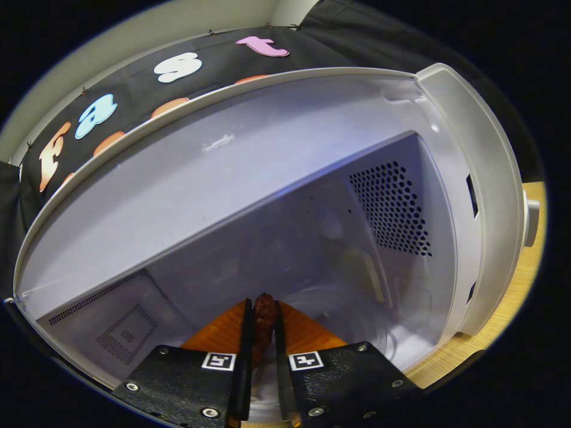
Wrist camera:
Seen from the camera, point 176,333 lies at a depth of 20.8 cm.
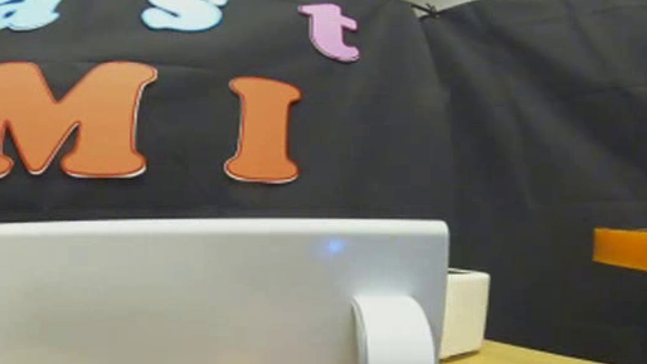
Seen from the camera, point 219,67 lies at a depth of 82.9 cm.
